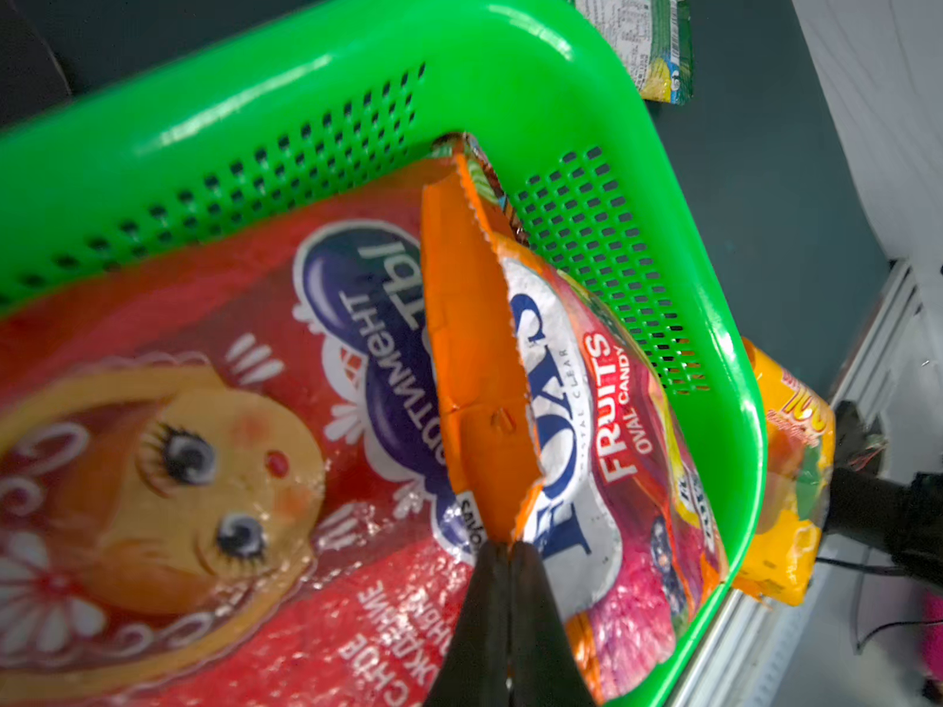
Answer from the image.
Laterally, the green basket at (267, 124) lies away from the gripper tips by 6.6 cm left.
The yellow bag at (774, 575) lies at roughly 25.6 cm from the camera.
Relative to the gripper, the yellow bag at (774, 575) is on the right.
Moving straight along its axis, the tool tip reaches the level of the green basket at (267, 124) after 5.9 cm.
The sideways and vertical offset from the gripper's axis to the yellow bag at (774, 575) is 17.1 cm right and 15.4 cm down.
